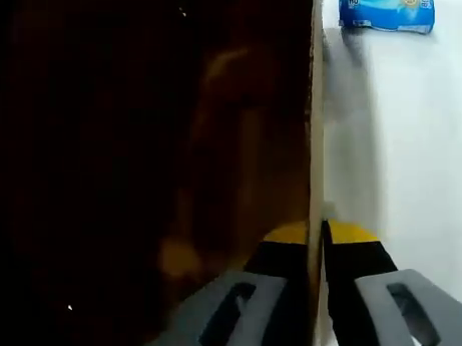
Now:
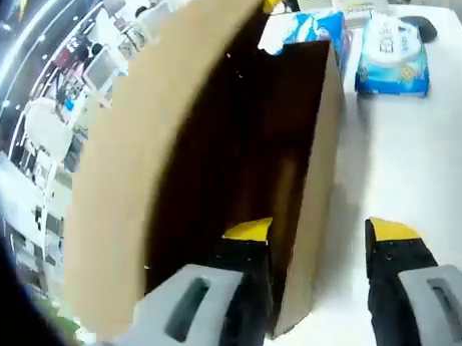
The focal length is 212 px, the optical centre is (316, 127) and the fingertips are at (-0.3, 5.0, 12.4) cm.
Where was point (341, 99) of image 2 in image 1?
[321, 34]
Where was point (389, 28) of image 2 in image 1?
out of view
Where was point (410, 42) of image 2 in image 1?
out of view
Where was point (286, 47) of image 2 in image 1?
out of view
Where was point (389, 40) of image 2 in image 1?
out of view
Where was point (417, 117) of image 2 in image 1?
[420, 56]
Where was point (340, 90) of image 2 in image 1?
[320, 23]
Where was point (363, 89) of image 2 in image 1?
[351, 20]
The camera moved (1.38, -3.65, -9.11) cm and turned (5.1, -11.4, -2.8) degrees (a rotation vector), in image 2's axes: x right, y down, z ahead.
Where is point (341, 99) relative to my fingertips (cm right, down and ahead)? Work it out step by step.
In image 1: (321, 34)
Lens distortion: too large to triangulate
Depth ≈ 28.1 cm
Right of the camera = (x - centre x) * depth / focal length = (341 - 316) * 28.1 / 212 = 3.3 cm
Down from the camera = (y - centre y) * depth / focal length = (99 - 127) * 28.1 / 212 = -3.7 cm
Offset = (right, down, depth) - fingertips = (3.3, -3.7, 28.1) - (-0.3, 5.0, 12.4) = (3.6, -8.7, 15.7) cm
Would closing now pinch that exact spot? no
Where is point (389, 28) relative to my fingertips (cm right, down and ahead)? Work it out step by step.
In image 1: out of view, so can't triangulate
Depth ≈ 27.3 cm
Right of the camera ≈ 10.6 cm
Down from the camera ≈ -14.5 cm
Offset = (right, down, depth) - fingertips = (10.6, -14.5, 27.3) - (-0.3, 5.0, 12.4) = (10.9, -19.5, 14.9) cm
Would closing now pinch that exact spot? no
